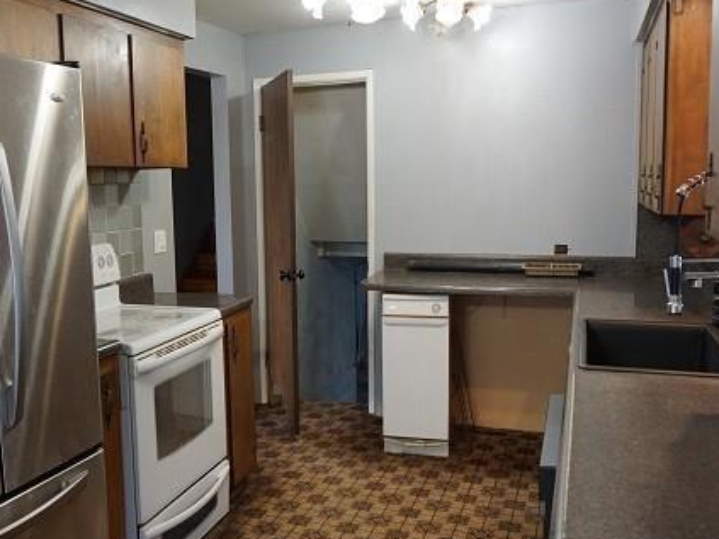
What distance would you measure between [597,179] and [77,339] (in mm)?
3009

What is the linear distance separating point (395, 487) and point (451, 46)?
2.33 metres

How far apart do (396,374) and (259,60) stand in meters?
2.05

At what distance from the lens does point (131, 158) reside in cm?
304

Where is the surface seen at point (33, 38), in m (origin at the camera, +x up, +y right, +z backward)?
(0.75, -1.05, -2.47)

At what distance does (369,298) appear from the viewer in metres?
4.59

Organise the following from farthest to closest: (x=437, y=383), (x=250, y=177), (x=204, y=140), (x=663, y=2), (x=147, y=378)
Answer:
(x=204, y=140), (x=250, y=177), (x=437, y=383), (x=663, y=2), (x=147, y=378)

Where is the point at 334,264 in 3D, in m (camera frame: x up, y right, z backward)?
(0.03, -0.18, -5.51)

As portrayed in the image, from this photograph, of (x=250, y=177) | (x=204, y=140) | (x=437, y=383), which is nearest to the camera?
(x=437, y=383)

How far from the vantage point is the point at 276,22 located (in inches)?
171

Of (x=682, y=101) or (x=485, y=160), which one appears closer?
(x=682, y=101)

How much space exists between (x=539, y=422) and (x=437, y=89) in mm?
1917

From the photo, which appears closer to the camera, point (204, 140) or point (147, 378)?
point (147, 378)

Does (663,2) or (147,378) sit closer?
(147,378)

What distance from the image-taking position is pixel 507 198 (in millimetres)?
4327

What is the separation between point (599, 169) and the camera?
4185 millimetres

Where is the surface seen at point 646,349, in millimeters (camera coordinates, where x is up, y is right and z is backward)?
(-287, 1020, -2889)

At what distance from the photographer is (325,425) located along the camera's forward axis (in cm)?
455

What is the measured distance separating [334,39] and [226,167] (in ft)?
3.11

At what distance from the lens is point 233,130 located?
463cm

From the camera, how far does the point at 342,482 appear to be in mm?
3684

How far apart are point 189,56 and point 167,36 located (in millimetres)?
791

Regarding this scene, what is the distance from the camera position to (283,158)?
4109 mm
